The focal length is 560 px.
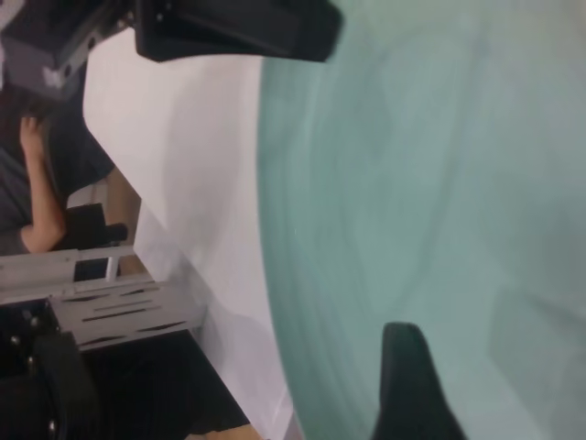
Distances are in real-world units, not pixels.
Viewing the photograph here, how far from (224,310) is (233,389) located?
164 millimetres

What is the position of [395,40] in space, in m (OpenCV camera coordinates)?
(0.056, -0.096, 0.293)

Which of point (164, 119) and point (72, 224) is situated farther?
point (72, 224)

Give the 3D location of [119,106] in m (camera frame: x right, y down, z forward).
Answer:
(-0.186, -0.130, 0.619)

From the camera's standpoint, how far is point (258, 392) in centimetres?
107.8

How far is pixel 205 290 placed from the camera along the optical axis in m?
1.233

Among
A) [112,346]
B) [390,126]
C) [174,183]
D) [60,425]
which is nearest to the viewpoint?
[390,126]

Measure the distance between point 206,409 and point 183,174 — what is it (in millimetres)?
906

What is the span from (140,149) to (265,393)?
2.075 feet

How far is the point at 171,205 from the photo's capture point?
53.4 centimetres

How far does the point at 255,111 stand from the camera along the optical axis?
0.413 m

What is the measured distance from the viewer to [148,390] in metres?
1.220

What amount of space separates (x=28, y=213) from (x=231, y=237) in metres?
1.849

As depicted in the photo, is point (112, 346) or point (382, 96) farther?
point (112, 346)

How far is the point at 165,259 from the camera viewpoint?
55.72 inches

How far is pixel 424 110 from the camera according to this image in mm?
283

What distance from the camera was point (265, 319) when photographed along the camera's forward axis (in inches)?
16.61

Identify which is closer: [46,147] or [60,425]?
[60,425]

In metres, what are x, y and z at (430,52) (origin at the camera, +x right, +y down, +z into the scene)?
(0.070, -0.085, 0.277)

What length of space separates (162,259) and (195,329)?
239 mm

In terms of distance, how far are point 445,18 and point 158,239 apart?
4.081 ft

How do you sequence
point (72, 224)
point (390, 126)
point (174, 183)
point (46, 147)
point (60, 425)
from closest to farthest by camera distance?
1. point (390, 126)
2. point (60, 425)
3. point (174, 183)
4. point (46, 147)
5. point (72, 224)

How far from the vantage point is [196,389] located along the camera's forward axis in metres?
1.274
